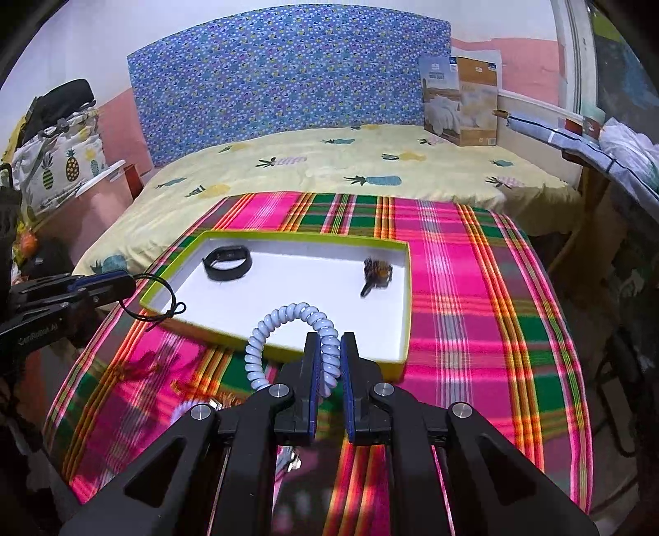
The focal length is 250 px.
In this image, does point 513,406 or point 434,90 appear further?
point 434,90

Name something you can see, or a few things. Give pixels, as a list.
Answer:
- pale spiral bracelet [297, 342]

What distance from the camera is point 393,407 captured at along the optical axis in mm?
70

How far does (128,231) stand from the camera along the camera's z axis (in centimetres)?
58.4

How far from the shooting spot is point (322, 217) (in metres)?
0.390

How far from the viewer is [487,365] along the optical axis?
0.185 meters

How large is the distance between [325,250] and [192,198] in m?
0.640

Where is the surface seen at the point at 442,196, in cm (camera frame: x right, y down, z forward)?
(30.3, -21.1, 59.7)

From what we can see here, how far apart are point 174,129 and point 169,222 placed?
0.975m

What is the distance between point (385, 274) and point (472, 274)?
11.6cm

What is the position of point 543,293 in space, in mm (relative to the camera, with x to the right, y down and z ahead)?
(269, 21, 232)

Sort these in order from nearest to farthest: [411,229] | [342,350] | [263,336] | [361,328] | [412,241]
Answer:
1. [342,350]
2. [263,336]
3. [361,328]
4. [412,241]
5. [411,229]

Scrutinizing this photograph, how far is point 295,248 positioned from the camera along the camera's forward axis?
1.024 ft

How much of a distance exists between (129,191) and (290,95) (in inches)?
39.52

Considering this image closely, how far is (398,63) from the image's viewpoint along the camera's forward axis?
3.478 feet

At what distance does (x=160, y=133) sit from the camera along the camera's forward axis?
42.07 inches

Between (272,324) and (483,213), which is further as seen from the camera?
(483,213)

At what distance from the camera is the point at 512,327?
0.207 meters
